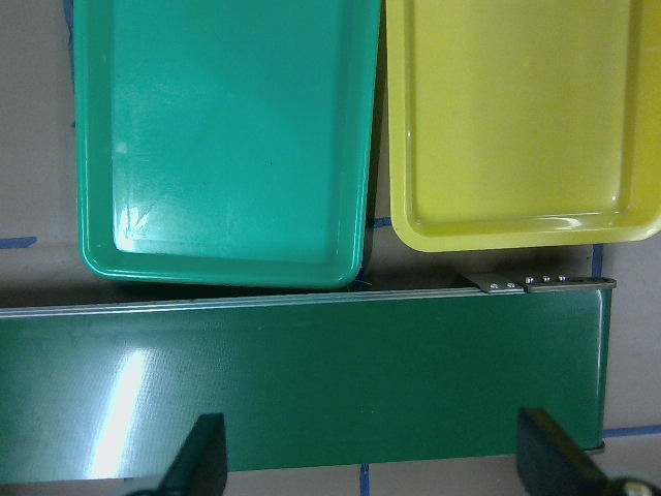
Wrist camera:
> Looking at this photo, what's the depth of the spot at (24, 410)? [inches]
approx. 15.8 inches
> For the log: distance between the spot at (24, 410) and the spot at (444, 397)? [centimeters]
approx. 35.6 centimeters
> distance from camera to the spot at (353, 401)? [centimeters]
approx. 41.1 centimeters
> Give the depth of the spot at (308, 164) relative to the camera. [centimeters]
approx. 44.2 centimeters
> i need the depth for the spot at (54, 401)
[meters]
approx. 0.401 meters
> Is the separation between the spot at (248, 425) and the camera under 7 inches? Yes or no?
no
